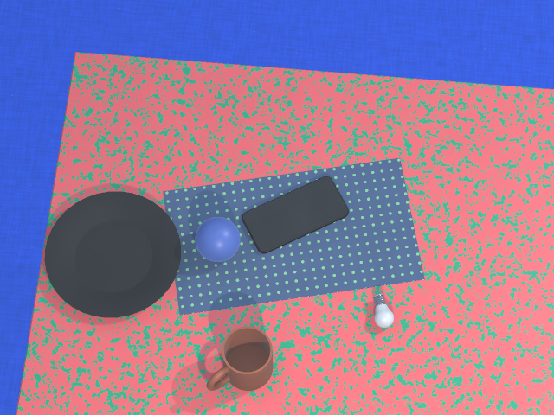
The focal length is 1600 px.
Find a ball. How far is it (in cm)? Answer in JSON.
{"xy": [217, 239], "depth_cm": 232.6}
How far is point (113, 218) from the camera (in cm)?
240.4
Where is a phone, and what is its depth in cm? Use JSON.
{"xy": [295, 214], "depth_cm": 240.2}
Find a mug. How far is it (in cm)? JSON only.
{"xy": [244, 360], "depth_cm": 231.5}
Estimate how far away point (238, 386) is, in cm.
229.2
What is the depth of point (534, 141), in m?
2.46
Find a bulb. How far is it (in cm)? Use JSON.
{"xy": [383, 312], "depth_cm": 231.8}
